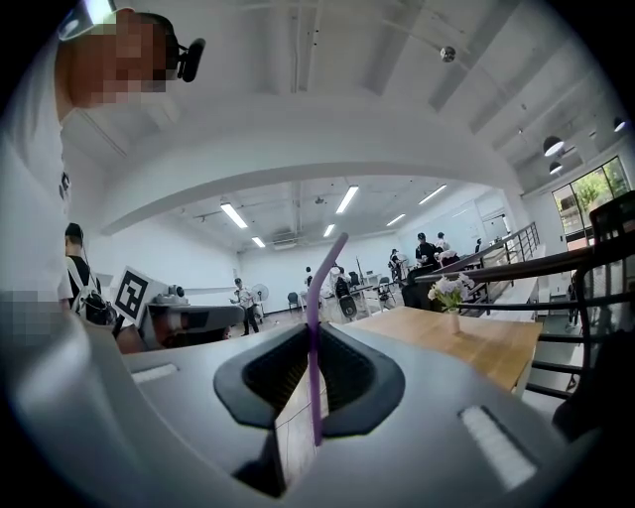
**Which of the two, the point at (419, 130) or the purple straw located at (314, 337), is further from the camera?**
The point at (419, 130)

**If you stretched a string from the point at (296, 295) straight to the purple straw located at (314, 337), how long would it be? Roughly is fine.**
588 cm

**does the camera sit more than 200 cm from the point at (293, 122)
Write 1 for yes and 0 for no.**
0

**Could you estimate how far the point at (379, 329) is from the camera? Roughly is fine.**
98 cm

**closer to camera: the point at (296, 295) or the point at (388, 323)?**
The point at (388, 323)

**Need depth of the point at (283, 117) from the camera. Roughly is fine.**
125 cm

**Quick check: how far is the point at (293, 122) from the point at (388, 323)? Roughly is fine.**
207 cm

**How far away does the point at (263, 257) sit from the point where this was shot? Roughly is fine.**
563 cm

